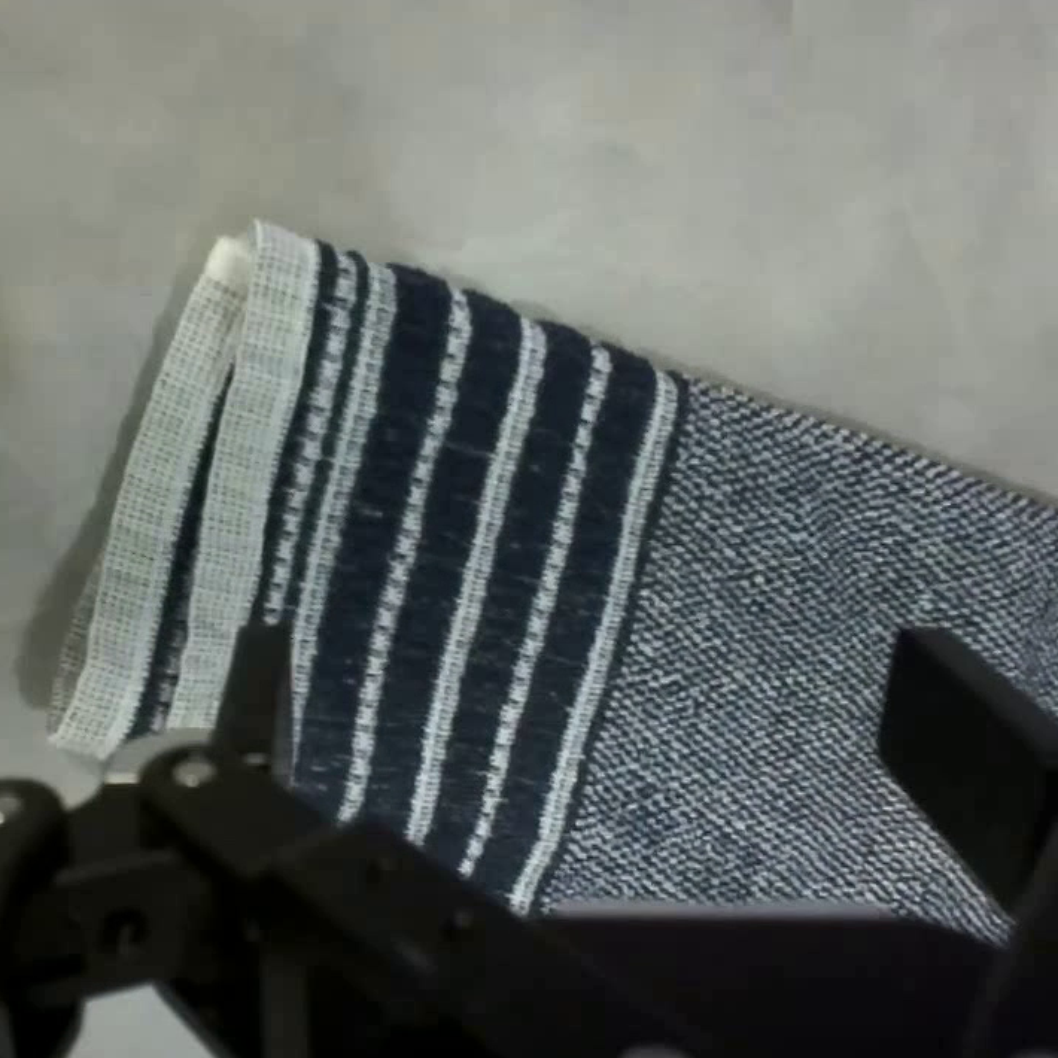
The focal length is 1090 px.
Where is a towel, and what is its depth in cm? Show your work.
Location: (592, 561)
Endpoints: (633, 899), (805, 415)
Apparent size = sqrt((805 - 633)^2 + (899 - 415)^2) = 514 px
Physical size ≈ 13.6 cm
Distance from the camera = focal length * physical size / apparent size = 1090 * 13.6 / 514 = 28.8 cm
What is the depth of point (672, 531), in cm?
27.3
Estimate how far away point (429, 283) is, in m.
0.241
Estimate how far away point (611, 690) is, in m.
0.277
